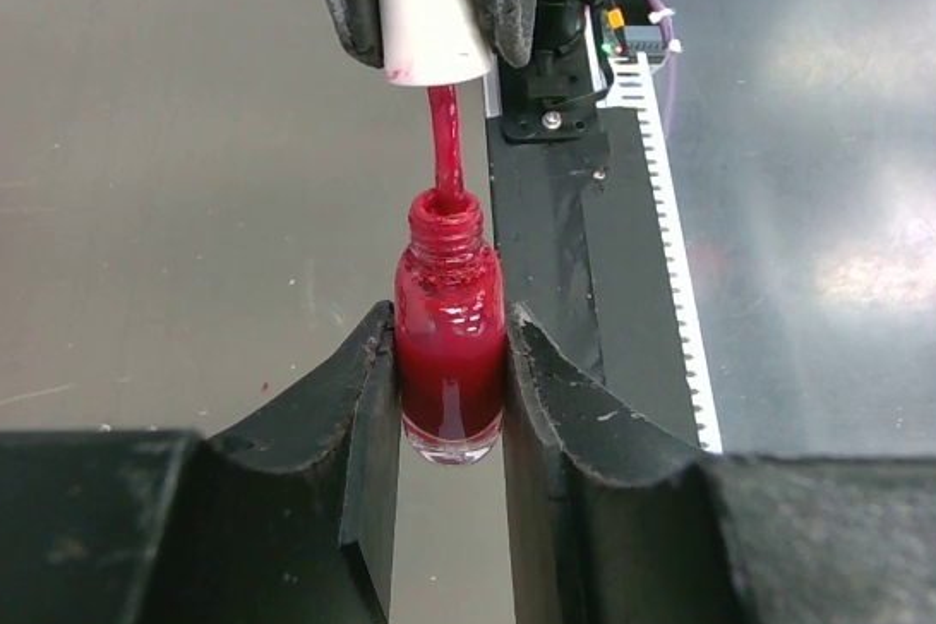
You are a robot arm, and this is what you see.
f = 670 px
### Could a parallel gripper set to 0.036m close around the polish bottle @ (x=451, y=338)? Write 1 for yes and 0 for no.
1

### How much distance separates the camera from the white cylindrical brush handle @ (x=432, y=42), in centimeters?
It's 9.6cm away.

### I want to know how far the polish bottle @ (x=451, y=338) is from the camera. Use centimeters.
Around 11.1cm.

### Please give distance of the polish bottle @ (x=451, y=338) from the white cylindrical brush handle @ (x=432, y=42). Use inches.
Estimated: 1.9in.

